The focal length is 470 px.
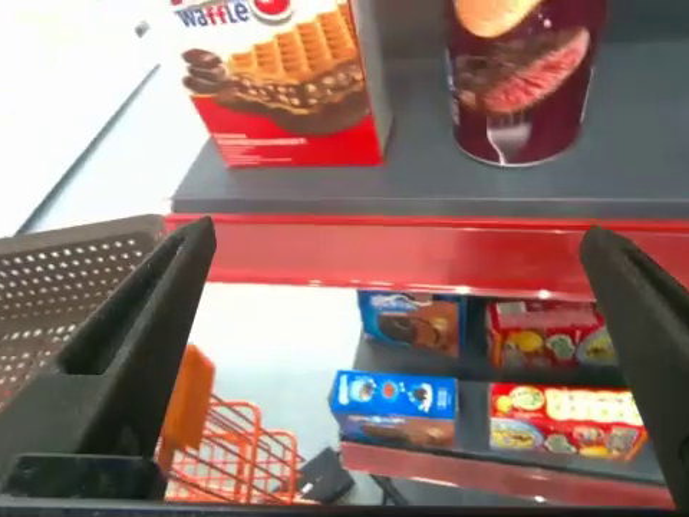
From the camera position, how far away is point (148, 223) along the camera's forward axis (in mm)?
340

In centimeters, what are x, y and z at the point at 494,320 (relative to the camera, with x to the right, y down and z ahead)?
(16.1, 6.7, 50.0)

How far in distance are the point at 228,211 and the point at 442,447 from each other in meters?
0.372

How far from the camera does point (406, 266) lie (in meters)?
0.232

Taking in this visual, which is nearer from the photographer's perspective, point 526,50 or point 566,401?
point 526,50

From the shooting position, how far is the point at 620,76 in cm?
24.1

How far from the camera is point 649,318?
9.3 cm

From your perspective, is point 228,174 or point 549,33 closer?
point 549,33

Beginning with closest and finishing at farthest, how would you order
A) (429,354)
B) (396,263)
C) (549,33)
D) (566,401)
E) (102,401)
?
(102,401)
(549,33)
(396,263)
(566,401)
(429,354)

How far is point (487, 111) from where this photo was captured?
20.4cm

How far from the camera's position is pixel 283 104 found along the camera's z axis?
227 millimetres

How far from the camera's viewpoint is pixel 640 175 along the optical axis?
19.9 centimetres

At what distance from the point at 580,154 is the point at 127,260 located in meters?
0.312

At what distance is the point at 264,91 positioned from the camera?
0.223 metres

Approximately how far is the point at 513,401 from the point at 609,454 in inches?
4.30

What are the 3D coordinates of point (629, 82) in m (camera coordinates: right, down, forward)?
(0.147, -0.091, 0.237)

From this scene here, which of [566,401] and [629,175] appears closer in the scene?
[629,175]

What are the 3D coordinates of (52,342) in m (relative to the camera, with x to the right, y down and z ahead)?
(-0.241, 0.070, 0.394)

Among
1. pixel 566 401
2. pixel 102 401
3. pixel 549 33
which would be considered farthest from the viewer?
pixel 566 401

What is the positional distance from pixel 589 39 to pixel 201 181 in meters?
0.200

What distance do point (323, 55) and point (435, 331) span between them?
40.7 centimetres

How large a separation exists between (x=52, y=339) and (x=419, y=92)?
0.352 metres

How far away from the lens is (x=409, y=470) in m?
0.528
